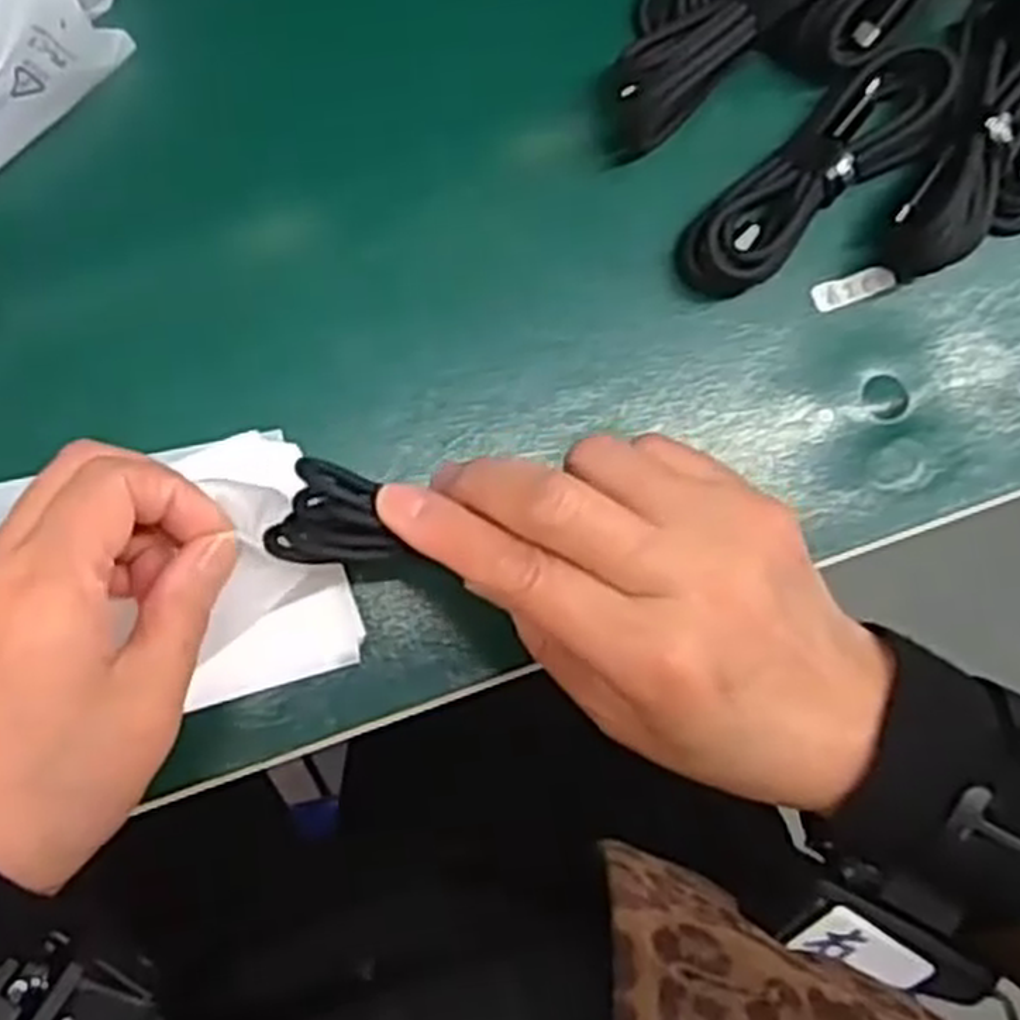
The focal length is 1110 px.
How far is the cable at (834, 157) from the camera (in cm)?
37.8
